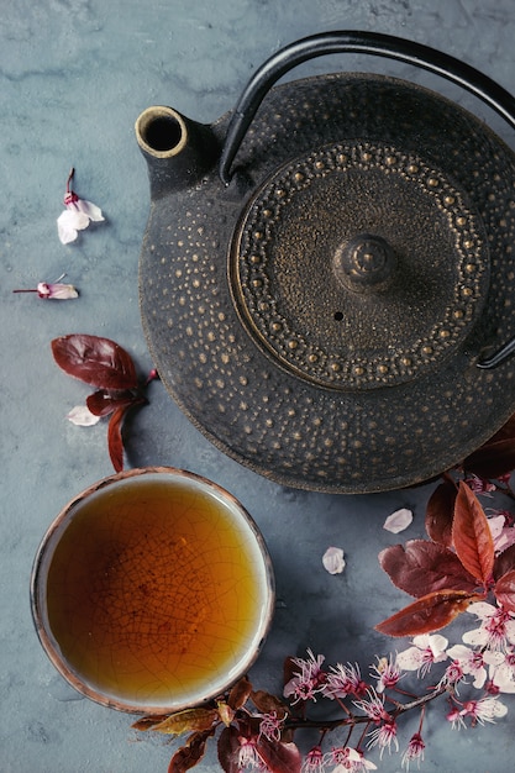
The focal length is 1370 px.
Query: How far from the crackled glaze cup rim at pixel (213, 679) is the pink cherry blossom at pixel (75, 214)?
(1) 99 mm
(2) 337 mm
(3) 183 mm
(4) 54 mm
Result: (3) 183 mm
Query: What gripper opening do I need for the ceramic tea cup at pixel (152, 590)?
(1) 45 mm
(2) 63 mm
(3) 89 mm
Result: (3) 89 mm
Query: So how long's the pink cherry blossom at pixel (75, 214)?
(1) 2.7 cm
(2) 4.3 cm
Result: (1) 2.7 cm
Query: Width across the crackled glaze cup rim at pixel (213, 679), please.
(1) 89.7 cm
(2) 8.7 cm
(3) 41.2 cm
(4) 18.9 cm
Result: (2) 8.7 cm
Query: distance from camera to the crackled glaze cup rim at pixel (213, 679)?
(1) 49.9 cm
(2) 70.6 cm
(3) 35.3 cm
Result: (1) 49.9 cm
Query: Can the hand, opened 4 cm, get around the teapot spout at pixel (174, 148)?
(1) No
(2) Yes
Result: (2) Yes
